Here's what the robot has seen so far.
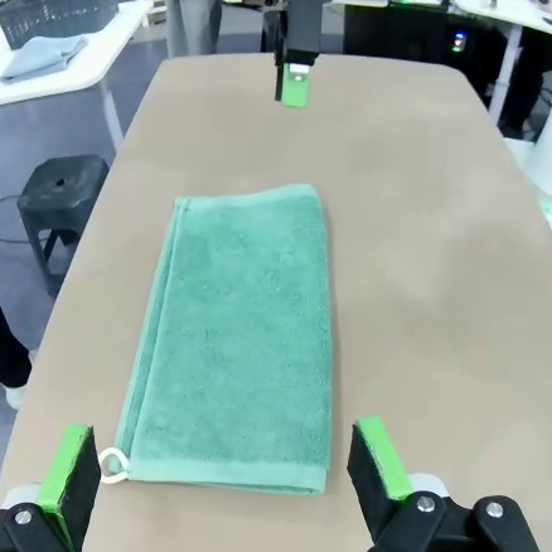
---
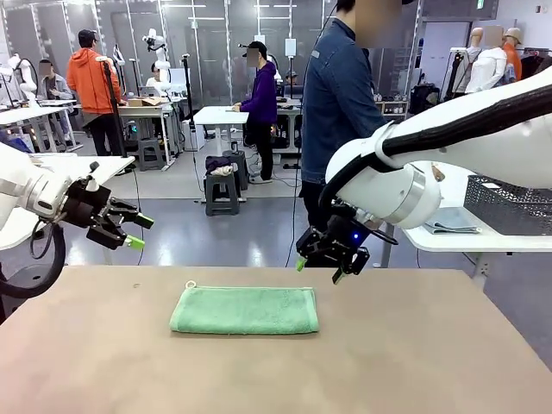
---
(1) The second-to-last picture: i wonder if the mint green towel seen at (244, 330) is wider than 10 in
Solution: Nope
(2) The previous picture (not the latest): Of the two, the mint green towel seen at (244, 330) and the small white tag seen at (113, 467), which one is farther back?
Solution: The mint green towel
